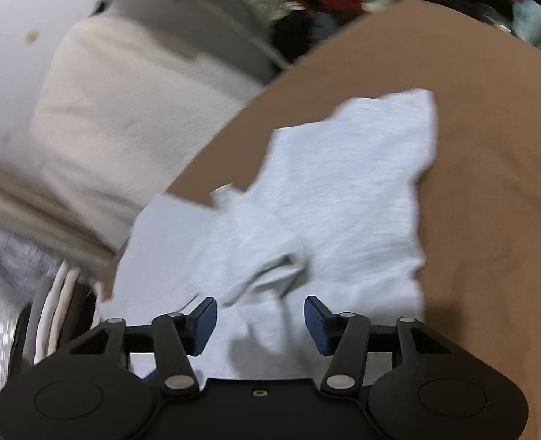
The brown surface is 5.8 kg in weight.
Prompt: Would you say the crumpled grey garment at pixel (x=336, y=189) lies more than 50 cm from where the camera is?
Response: no

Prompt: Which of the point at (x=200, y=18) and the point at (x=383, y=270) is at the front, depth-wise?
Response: the point at (x=383, y=270)

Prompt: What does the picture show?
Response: A crumpled pale grey cloth lies on a brown surface in front of a black two-fingered gripper, with more pale fabric behind it.

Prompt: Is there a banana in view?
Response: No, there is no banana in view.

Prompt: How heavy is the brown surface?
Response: The brown surface weighs 5.8 kg.

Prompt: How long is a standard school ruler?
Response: A standard school ruler is about 30 centimetres long.

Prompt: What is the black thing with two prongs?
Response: It is a robot gripper with two fingers.

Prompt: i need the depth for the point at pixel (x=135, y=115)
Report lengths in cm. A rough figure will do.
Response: 74 cm

